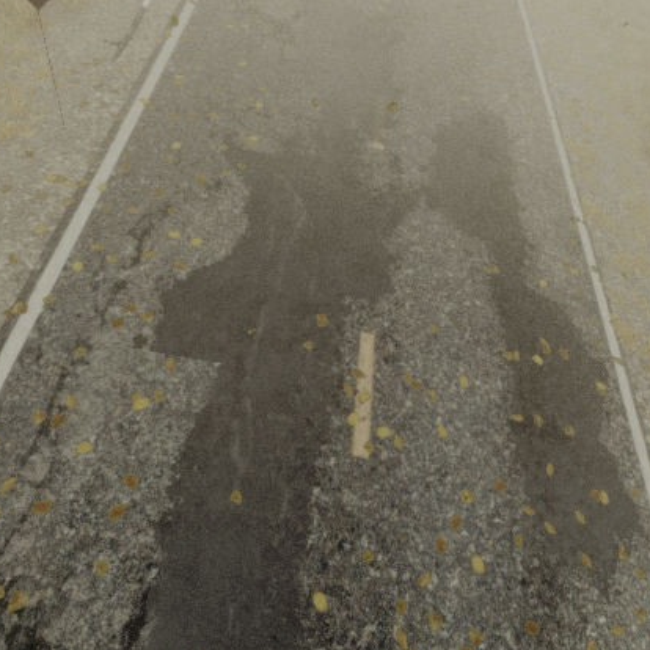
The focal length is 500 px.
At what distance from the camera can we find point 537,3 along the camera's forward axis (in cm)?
1320

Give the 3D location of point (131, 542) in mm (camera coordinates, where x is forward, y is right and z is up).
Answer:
(4374, -1659, -1861)

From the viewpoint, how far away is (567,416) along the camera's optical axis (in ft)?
20.2

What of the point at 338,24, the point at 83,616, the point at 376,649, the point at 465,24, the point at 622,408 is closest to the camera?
the point at 83,616

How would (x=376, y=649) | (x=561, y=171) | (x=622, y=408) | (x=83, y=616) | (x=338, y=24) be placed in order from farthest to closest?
(x=338, y=24) > (x=561, y=171) > (x=622, y=408) > (x=376, y=649) > (x=83, y=616)

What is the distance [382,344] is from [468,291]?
1650 mm

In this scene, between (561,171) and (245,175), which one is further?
(561,171)

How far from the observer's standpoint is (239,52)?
8511mm

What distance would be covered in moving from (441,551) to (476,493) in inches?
29.4

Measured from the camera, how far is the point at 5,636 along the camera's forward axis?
3.89 metres

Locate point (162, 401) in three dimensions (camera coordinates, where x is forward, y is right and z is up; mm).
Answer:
(5072, -1623, -758)

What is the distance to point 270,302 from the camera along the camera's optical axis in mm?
5950

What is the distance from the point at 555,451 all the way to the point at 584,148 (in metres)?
6.65

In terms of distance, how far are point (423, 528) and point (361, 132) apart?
5.96 m

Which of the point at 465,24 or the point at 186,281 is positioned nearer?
the point at 186,281

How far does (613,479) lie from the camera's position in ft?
19.2

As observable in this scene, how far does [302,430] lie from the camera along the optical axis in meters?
5.21

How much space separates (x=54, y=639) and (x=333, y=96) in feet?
26.2

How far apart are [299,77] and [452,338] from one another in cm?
529

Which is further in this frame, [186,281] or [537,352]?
[537,352]

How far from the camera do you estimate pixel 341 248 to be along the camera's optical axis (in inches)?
261

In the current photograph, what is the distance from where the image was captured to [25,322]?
5.26 meters

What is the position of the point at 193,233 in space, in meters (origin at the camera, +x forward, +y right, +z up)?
(6.27, -1.63, 1.15)
